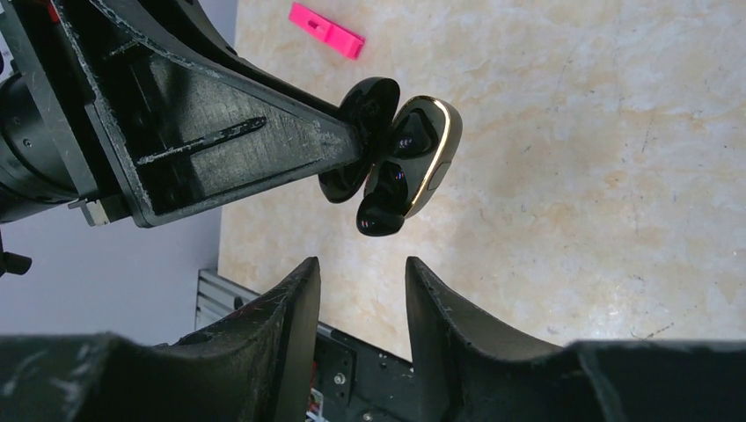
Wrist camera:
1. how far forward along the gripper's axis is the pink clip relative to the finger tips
40.0 centimeters
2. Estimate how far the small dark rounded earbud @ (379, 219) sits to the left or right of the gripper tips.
0.6 centimeters to the right
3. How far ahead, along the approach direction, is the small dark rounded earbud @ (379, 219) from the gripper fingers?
1.1 centimeters
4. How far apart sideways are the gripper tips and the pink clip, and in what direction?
4.6 centimeters to the left
